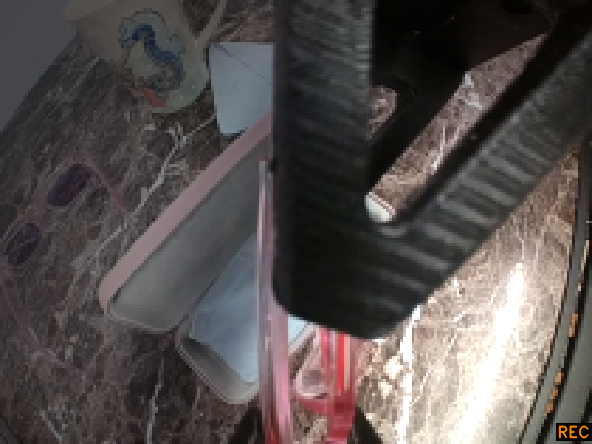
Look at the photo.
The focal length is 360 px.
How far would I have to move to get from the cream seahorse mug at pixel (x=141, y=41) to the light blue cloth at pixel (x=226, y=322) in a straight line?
22.3cm.
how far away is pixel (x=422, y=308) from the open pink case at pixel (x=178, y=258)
15.1cm.
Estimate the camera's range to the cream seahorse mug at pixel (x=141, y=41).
24.7cm.
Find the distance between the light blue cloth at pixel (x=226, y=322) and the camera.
22.9cm.
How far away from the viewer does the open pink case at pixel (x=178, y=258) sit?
19.3cm.
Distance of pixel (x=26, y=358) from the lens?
25.8cm.
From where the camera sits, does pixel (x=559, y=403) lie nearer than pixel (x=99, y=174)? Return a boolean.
True
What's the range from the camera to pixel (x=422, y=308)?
21.6cm.
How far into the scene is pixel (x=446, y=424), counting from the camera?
18.3cm.
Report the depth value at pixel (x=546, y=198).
22.4cm.
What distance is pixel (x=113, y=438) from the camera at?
21.7cm.
